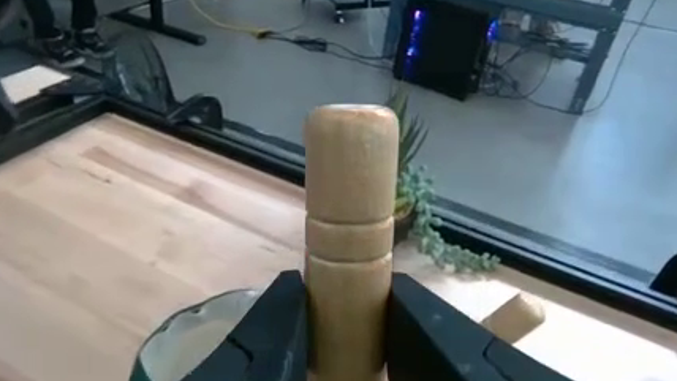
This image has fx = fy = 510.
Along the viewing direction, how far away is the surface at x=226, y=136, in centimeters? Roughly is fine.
62 centimeters.
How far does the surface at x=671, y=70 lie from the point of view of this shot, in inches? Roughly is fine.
144 inches or so.
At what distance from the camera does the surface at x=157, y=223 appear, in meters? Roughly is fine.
It's about 0.49 meters away.
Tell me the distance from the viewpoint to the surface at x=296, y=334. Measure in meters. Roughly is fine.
It's about 0.08 meters away.
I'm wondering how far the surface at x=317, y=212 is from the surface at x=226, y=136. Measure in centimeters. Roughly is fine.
About 54 centimeters apart.
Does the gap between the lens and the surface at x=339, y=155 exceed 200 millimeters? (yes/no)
No.
